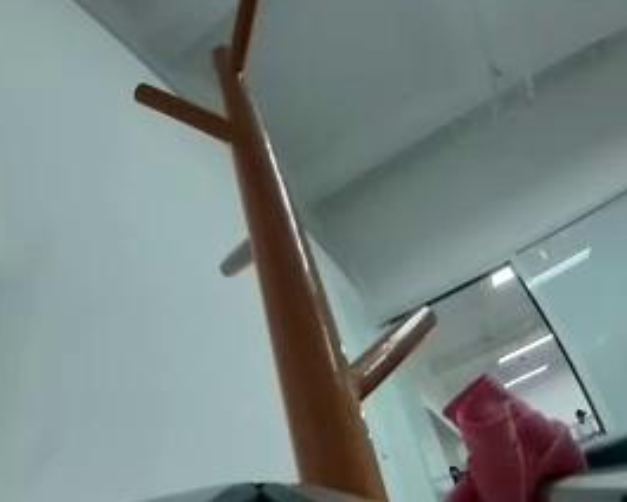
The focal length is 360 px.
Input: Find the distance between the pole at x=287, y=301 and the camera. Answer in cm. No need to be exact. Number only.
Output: 16
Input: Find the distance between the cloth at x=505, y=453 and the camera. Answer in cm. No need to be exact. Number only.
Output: 17
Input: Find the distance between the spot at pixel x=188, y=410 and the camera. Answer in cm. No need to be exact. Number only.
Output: 44
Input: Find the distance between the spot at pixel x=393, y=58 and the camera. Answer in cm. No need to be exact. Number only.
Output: 208
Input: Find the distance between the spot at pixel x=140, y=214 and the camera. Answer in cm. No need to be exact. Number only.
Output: 59
